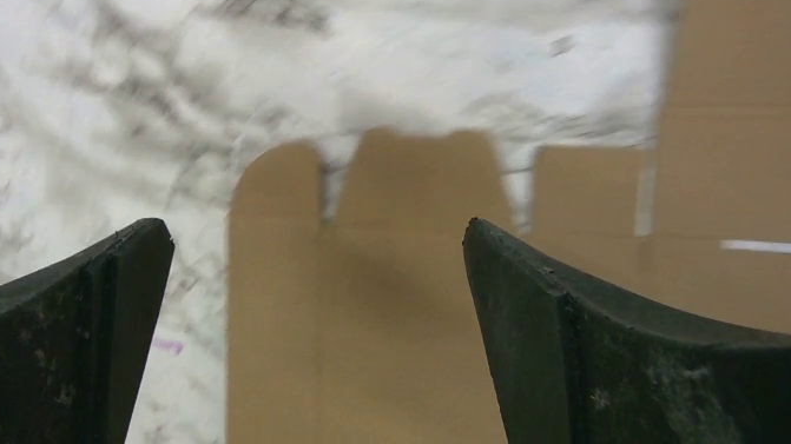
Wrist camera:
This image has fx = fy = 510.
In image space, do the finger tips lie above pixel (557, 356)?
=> Yes.
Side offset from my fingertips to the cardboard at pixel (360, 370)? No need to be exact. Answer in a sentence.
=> The TCP must translate sideways to align with the cardboard at pixel (360, 370), by 18 mm to the right.
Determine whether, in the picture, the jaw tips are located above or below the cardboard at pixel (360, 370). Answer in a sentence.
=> In the picture, the jaw tips are above the cardboard at pixel (360, 370).
